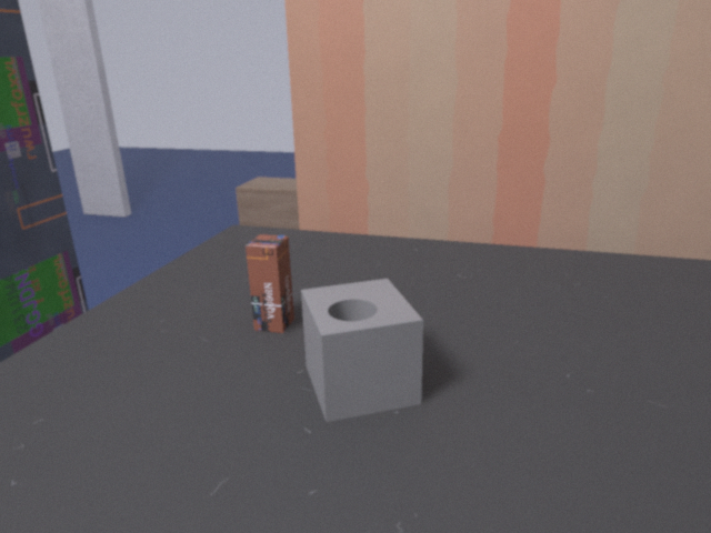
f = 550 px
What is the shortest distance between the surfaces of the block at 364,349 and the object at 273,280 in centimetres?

5cm

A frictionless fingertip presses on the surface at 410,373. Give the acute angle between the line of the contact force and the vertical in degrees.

90 degrees

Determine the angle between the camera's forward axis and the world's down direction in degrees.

68 degrees

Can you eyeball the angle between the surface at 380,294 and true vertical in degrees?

90 degrees

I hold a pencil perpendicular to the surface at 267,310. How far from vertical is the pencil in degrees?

90 degrees

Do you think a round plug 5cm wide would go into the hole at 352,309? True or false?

false

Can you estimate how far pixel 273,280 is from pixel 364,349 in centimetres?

12cm

